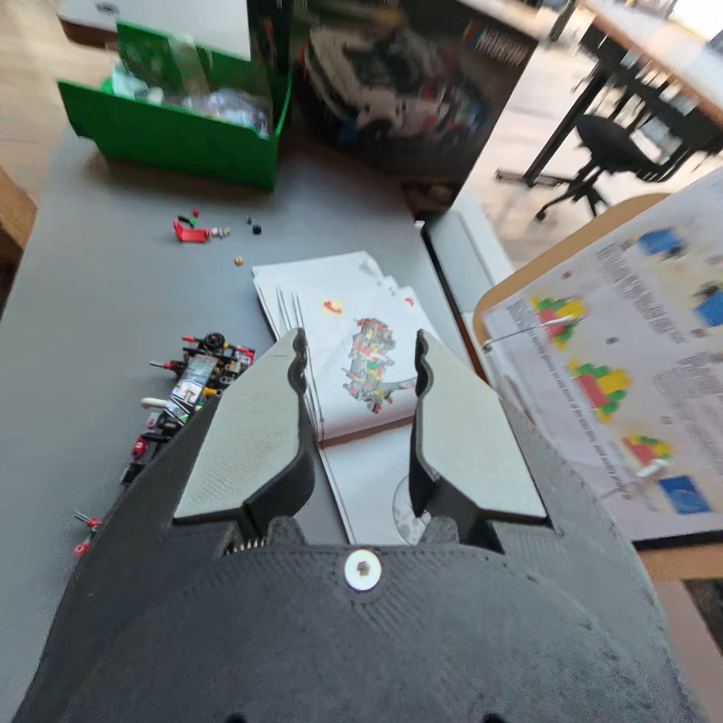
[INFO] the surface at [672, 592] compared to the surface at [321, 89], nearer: the surface at [672, 592]
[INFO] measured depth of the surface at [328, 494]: 336 mm
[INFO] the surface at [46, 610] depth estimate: 247 mm
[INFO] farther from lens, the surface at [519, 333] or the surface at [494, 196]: the surface at [494, 196]
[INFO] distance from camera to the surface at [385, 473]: 356 mm
